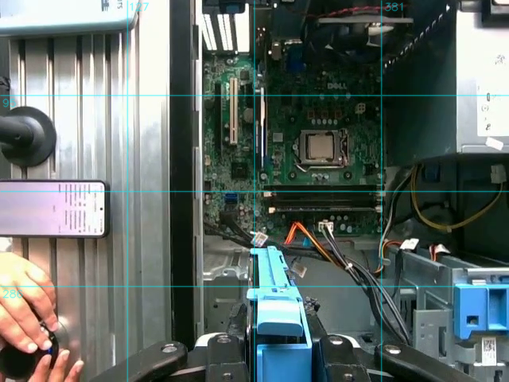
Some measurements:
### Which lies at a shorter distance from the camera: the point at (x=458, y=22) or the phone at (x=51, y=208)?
The point at (x=458, y=22) is closest.

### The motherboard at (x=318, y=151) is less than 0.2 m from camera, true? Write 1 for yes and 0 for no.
0

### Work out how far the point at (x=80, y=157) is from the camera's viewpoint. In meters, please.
Depth: 0.435 m.

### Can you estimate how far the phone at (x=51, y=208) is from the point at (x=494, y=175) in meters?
0.555 m or so.

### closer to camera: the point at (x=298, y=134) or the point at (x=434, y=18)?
Looks like the point at (x=434, y=18).

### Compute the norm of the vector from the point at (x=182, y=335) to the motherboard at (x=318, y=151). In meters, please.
Roughly 0.276 m.

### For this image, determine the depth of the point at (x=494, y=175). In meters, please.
About 0.352 m.

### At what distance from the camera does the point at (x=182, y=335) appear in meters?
Depth: 0.266 m.

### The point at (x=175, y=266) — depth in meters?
I'd say 0.265 m.

